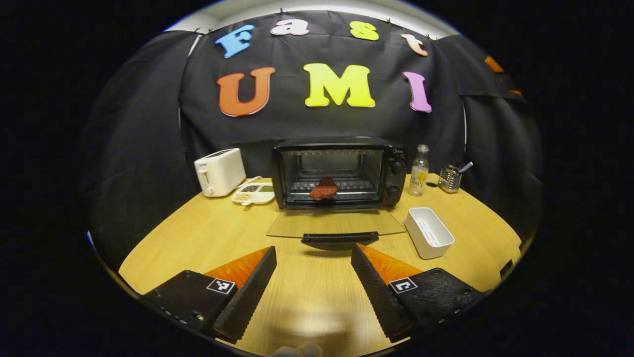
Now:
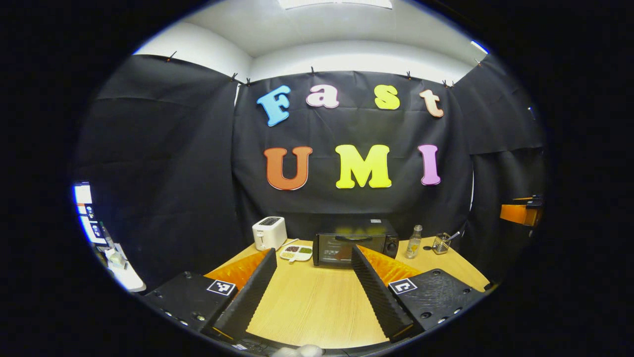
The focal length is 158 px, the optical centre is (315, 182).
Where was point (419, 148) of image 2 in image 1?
[404, 73]
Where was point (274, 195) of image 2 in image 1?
[228, 125]
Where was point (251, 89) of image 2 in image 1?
[212, 35]
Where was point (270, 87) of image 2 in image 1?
[232, 29]
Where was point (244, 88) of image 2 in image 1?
[205, 37]
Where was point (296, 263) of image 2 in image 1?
[254, 208]
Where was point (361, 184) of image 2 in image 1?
[338, 102]
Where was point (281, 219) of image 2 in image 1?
[235, 150]
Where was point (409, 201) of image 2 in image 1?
[398, 126]
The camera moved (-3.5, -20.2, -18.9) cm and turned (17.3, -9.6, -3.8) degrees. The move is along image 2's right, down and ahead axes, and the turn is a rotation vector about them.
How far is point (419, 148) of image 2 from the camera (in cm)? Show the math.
Same point in image 1: (404, 73)
Lens distortion: too large to triangulate
Depth by eye ~ 81.7 cm
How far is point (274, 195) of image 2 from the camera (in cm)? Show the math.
Same point in image 1: (228, 125)
Lens distortion: too large to triangulate
Depth by eye ~ 96.5 cm
